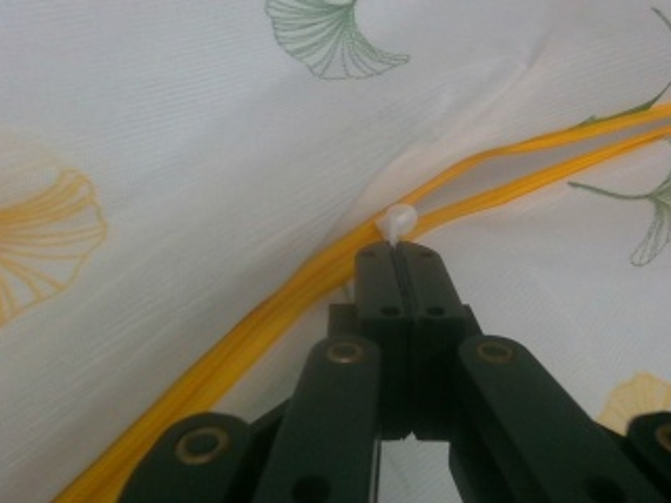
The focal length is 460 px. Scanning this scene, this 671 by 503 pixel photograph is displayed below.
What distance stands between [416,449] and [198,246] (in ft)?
0.250

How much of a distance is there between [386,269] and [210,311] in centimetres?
3.9

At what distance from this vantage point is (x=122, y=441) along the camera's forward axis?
0.092m

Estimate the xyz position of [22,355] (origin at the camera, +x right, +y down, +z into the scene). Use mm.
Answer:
(-57, 19, 85)

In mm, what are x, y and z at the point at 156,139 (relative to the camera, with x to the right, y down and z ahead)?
(-38, -24, 99)

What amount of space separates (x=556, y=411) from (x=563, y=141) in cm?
14.2

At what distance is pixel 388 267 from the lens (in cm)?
10.0

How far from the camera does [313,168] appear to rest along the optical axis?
12.2 cm

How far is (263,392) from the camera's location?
104 mm

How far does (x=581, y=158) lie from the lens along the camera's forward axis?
17.4 centimetres

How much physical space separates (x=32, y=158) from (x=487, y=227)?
0.136 metres

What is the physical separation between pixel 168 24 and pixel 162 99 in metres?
0.022

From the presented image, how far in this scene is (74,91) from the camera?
0.112 meters

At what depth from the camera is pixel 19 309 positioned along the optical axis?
8.5 centimetres

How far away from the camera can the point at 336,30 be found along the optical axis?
148 millimetres

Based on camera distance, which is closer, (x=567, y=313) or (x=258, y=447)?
(x=258, y=447)

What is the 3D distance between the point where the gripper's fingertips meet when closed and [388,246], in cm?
1.0

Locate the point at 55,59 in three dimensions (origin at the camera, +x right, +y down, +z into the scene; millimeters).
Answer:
(-67, -46, 111)

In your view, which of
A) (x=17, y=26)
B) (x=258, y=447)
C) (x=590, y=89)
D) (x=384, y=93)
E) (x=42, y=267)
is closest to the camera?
(x=258, y=447)

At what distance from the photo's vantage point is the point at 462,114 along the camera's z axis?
0.156 meters

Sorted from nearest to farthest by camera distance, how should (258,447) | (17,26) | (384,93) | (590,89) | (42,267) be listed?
(258,447), (42,267), (17,26), (384,93), (590,89)

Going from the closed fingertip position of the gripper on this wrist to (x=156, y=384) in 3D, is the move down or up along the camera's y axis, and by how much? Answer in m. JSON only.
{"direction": "down", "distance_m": 0.020}

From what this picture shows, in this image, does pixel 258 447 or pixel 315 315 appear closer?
pixel 258 447

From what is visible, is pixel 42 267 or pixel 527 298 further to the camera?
pixel 527 298

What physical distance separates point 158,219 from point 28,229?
0.080 feet

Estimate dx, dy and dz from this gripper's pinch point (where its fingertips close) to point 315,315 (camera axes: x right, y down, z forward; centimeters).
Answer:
(-1.8, 0.9, 0.2)

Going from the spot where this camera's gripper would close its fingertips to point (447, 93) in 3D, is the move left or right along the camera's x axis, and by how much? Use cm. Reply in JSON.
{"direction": "right", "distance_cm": 2.6}
